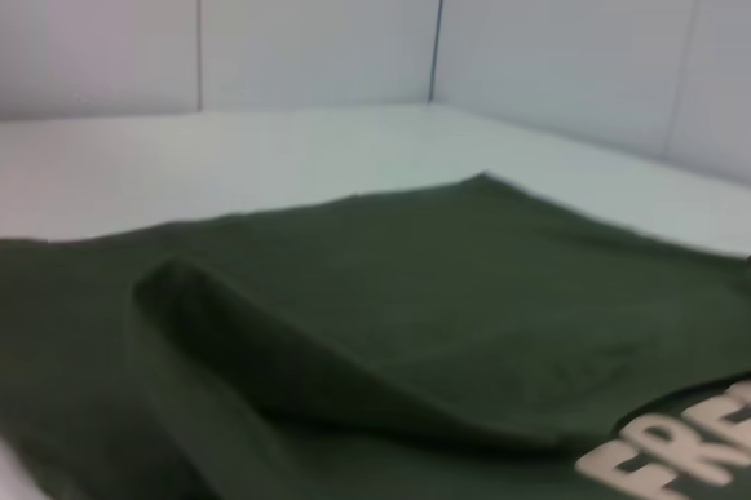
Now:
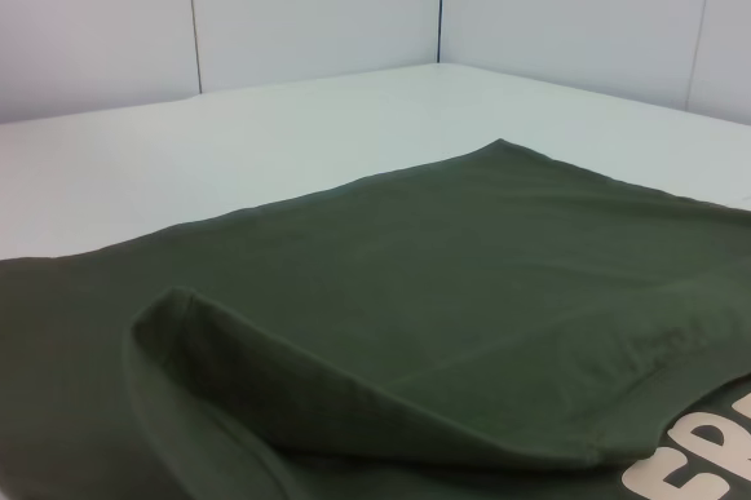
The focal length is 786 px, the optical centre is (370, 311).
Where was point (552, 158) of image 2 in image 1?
[532, 192]
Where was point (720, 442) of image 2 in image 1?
[670, 440]
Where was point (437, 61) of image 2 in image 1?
[429, 100]
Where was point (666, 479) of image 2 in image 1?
[617, 467]
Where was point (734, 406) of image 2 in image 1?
[685, 412]
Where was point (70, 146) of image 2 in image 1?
[71, 146]
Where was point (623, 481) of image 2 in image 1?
[578, 465]
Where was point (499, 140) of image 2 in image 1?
[484, 171]
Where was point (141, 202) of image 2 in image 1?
[138, 199]
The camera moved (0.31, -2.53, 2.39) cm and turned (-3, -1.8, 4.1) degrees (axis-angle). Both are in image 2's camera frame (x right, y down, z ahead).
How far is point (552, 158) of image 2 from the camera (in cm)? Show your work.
In image 1: (532, 192)
Lens distortion: small
Without the rotation = (532, 192) rotated by (3, 1.8, -4.1) degrees = (549, 136)
Disparity in y = 136 − 158 = -22 px
Pixels from centre = 136 − 311 = -175 px
Depth = (focal length × move down − pixels from centre × move ahead) ÷ disparity = (786 × (-2.53) − (-175) × 2.39) ÷ (-22) = (-1988.58 − (-418.25)) ÷ (-22) = -1570.33 ÷ (-22) = 71.4 cm
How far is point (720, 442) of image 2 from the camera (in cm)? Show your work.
In image 1: (670, 440)
Lens distortion: small
Without the rotation = (670, 440) rotated by (3, 1.8, -4.1) degrees = (704, 377)
Disparity in y = 377 − 442 = -65 px
Pixels from centre = 377 − 311 = 66 px
Depth = (focal length × move down − pixels from centre × move ahead) ÷ disparity = (786 × (-2.53) − 66 × 2.39) ÷ (-65) = (-1988.58 − 157.74) ÷ (-65) = -2146.32 ÷ (-65) = 33.0 cm
